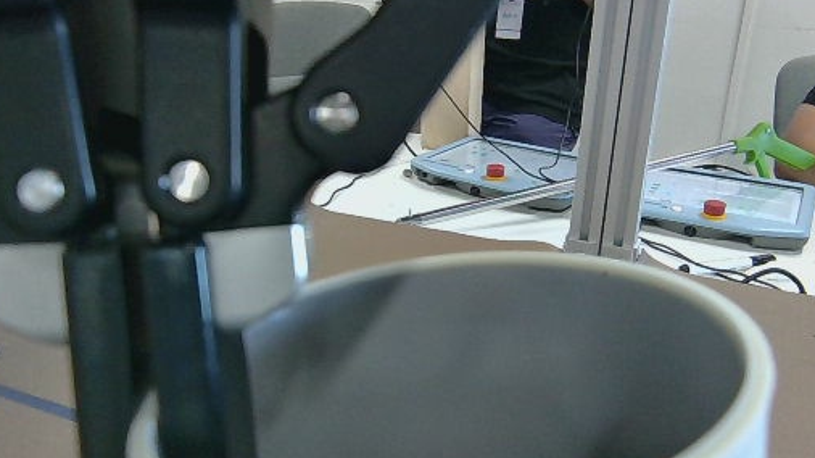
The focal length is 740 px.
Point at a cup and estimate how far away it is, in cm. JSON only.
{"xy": [508, 441], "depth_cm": 16.3}
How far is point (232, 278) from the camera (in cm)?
10.4
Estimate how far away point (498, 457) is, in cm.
16.4
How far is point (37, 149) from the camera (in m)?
0.096
